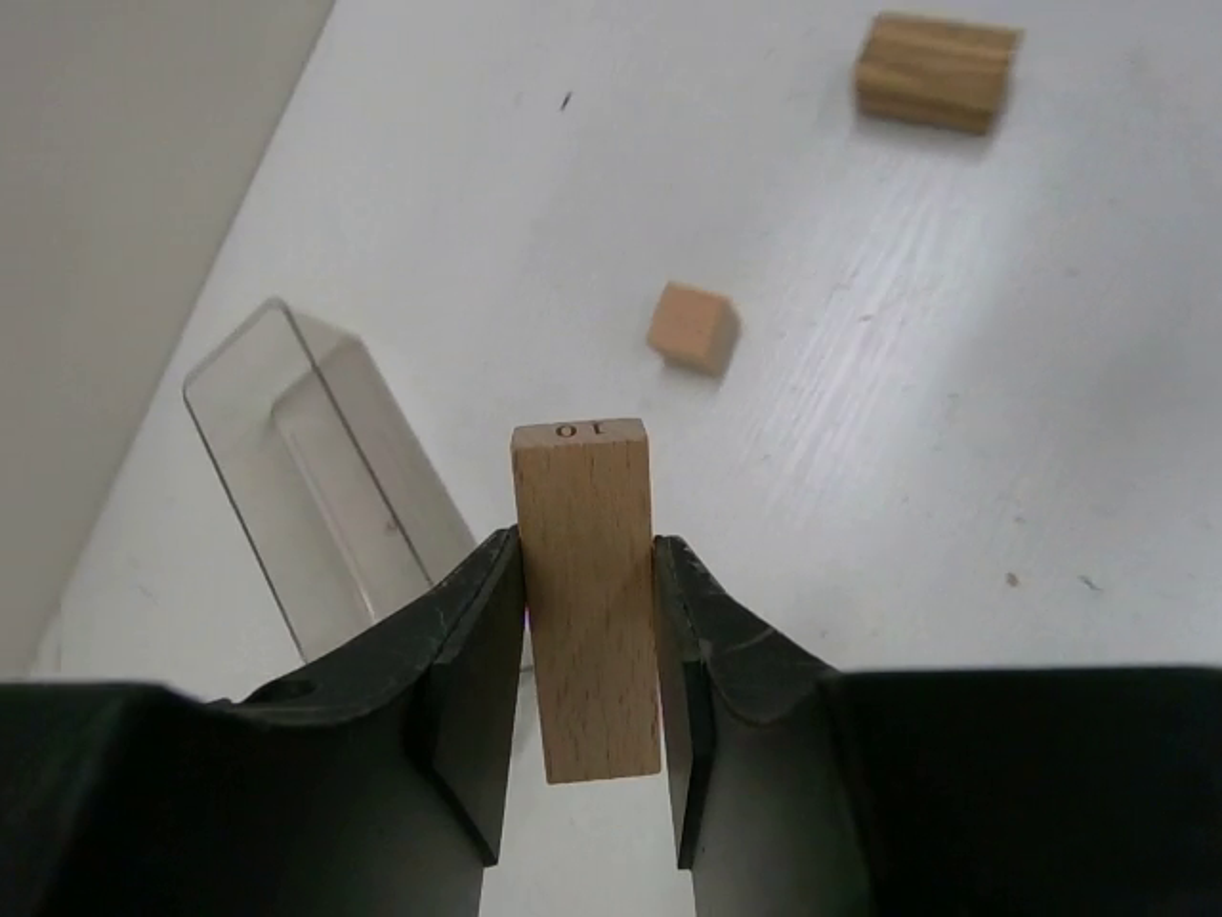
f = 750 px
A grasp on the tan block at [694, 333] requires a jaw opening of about 0.04 metres.
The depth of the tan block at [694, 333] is 0.33 metres.
